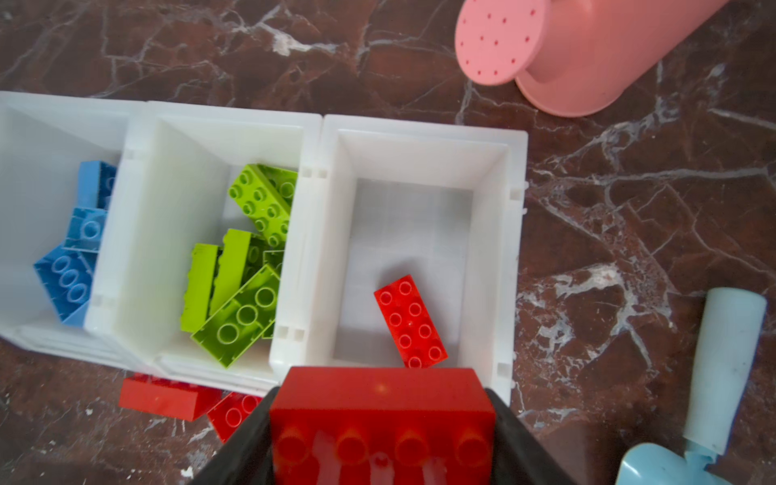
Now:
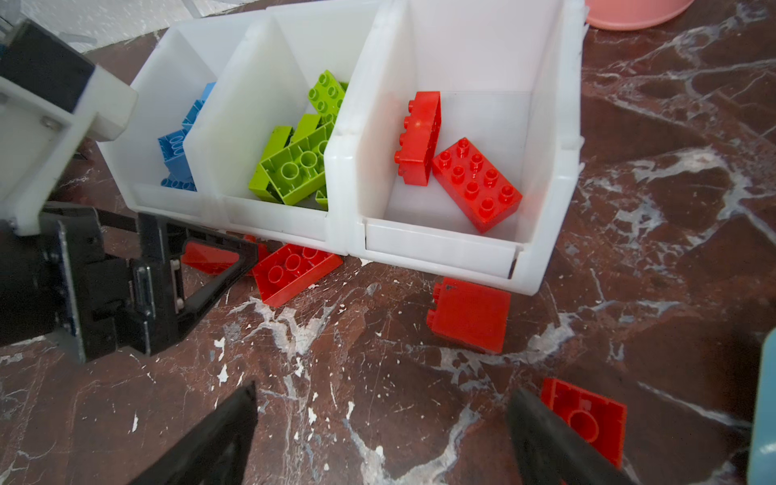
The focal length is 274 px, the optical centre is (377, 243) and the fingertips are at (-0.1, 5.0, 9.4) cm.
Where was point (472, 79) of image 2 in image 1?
[415, 179]
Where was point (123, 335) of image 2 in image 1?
out of view
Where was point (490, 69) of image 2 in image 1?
[434, 176]
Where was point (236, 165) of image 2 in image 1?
[160, 307]
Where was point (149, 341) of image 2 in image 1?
out of view
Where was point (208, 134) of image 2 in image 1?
[117, 316]
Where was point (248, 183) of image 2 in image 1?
[180, 322]
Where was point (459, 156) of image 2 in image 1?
[399, 298]
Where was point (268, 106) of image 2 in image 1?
[184, 218]
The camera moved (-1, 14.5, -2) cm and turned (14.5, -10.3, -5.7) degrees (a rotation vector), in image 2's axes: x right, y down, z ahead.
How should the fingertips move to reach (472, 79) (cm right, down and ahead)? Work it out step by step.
Match in image 1: (415, 179)
Lens distortion: small
Without the rotation = (415, 179) rotated by (-14.5, 10.3, 5.7) degrees = (469, 255)
Shift in y = 255 - 79 = 176 px
Pixels from centre = 255 - 243 = 12 px
Depth = (focal length * move down - pixels from centre * move ahead) / shift = (274 * 14.5 - 12 * (-2)) / 176 = (3973 - (-24)) / 176 = 3997 / 176 = 22.7 cm
Right of the camera: about 7.9 cm
Down from the camera: about -12.8 cm
Offset = (right, down, depth) - fingertips = (7.9, -12.8, 22.7) - (-0.1, 5.0, 9.4) = (8.0, -17.8, 13.3) cm
Between the fingers? no
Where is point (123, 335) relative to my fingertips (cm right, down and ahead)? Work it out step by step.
Match in image 1: out of view, so can't triangulate
Estimated depth: about 14.3 cm
Right of the camera: about -13.3 cm
Down from the camera: about 4.5 cm
Offset = (right, down, depth) - fingertips = (-13.3, 4.5, 14.3) - (-0.1, 5.0, 9.4) = (-13.2, -0.5, 4.9) cm
Between the fingers? no
